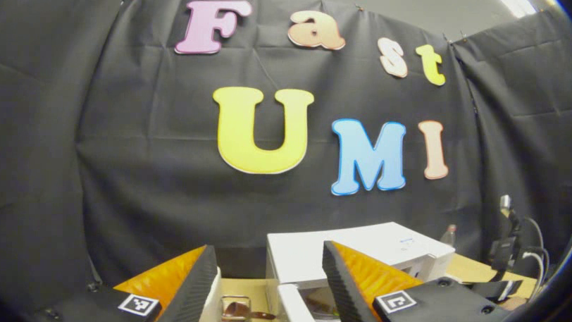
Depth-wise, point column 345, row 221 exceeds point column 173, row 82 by 0.131 m.
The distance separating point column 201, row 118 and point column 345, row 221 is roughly 0.658 m.
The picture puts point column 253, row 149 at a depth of 0.717 m.
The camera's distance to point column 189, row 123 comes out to 0.669 m.
